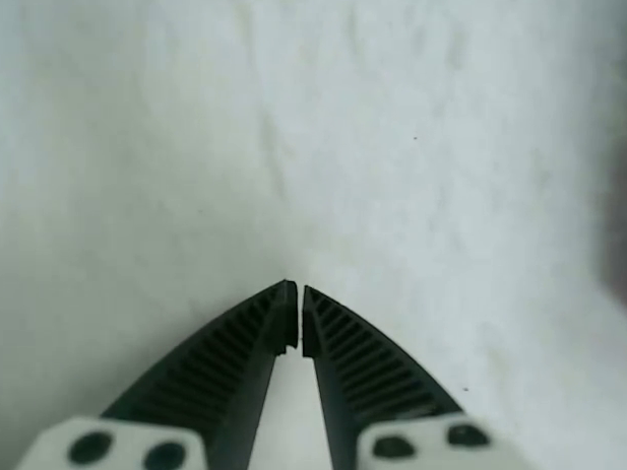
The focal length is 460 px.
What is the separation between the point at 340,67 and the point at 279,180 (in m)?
0.040

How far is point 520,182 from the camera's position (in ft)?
0.464

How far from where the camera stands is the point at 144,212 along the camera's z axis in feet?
0.444

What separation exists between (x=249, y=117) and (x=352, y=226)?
4.6 cm

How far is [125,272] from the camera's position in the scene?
0.133 meters

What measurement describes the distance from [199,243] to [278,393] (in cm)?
4.9

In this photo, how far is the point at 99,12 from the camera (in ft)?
0.460

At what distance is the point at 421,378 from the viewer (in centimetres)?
8.9

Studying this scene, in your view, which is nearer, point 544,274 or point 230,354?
point 230,354

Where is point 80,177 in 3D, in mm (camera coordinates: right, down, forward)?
(-68, -17, 135)

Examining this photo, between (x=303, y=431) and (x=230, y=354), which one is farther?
(x=303, y=431)

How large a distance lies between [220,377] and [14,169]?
9.4 centimetres

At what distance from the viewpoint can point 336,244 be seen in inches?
5.39

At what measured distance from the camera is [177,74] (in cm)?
14.0

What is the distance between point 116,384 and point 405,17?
140mm

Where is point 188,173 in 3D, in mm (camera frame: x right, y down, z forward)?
(-37, -18, 137)

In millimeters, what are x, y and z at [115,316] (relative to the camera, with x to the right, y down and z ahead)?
(-56, 23, 132)

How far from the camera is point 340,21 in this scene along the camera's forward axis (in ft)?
0.471

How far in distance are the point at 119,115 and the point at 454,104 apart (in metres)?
0.102

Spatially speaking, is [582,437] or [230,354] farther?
[582,437]

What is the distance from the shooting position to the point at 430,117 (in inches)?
5.59
